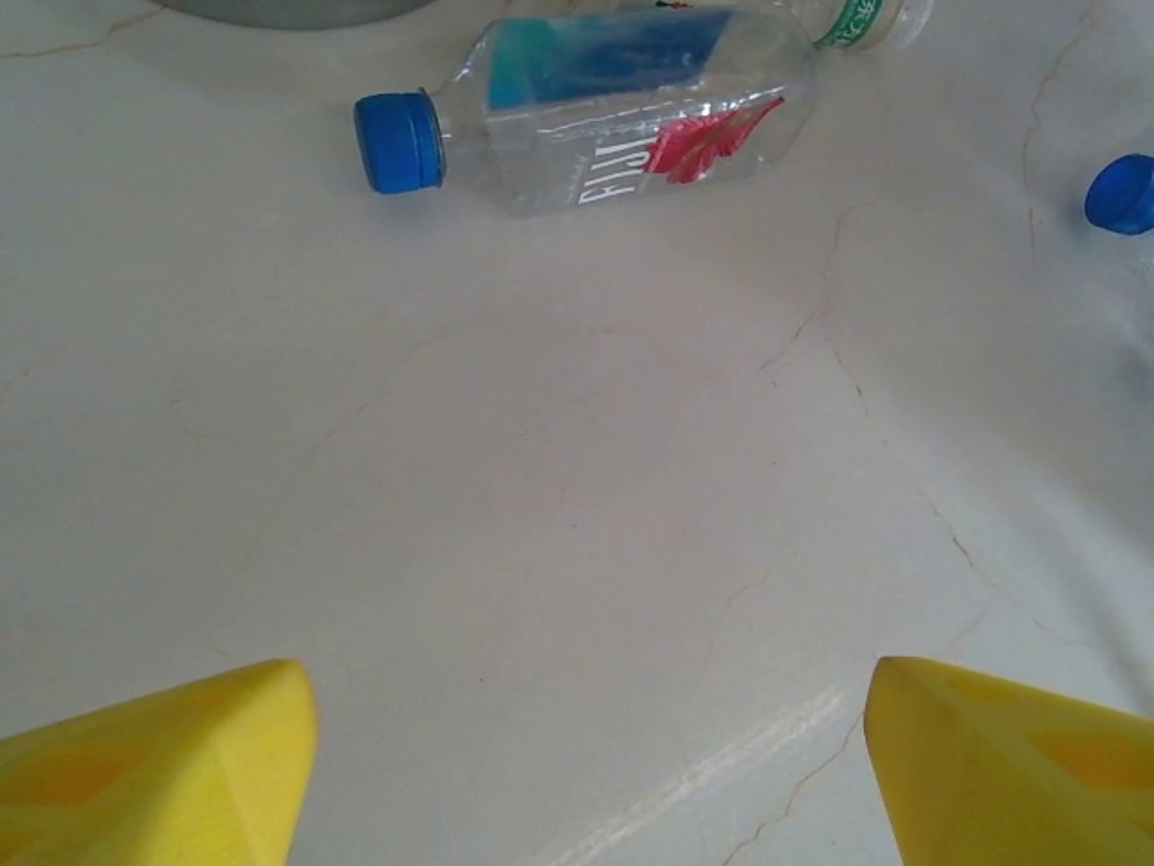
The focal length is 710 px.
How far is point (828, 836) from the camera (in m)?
0.245
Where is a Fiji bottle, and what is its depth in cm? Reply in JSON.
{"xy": [613, 118], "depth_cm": 22.9}
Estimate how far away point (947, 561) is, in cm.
28.0
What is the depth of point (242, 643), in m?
0.213
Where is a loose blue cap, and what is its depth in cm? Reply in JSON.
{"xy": [1122, 192], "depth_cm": 31.4}
